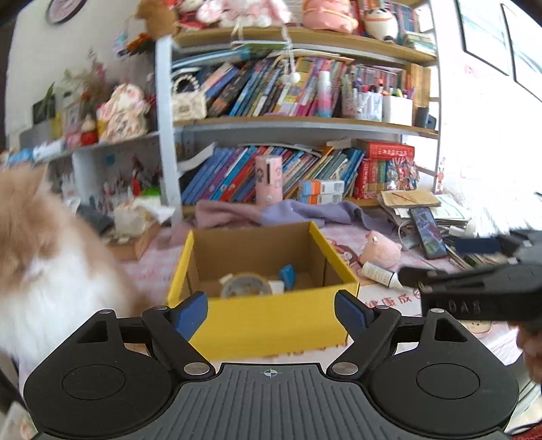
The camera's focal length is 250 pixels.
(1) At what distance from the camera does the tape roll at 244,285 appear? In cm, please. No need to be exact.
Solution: around 39 centimeters
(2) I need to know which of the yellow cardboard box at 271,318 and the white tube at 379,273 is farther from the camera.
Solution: the white tube
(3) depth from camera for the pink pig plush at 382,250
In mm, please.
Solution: around 495 millimeters
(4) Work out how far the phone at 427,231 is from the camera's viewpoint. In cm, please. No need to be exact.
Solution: around 59 centimeters
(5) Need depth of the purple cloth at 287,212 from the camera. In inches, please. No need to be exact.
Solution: around 28 inches
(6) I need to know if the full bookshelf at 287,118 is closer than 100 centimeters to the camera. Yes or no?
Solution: yes
